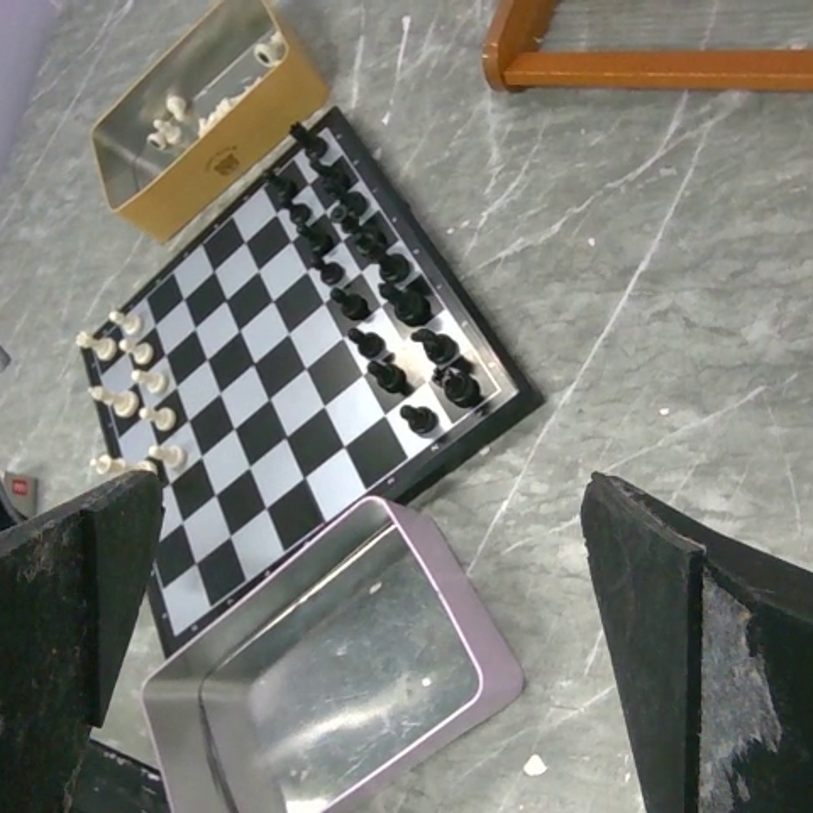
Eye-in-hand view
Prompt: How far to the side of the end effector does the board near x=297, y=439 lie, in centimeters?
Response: left 5.7cm

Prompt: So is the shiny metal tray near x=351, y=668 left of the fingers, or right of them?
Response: left

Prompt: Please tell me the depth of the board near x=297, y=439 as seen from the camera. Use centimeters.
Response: about 45.5cm

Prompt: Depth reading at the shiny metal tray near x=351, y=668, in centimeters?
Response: about 40.6cm

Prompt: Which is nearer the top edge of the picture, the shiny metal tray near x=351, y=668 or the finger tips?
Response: the finger tips

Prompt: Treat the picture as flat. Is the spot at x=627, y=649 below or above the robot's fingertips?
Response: below

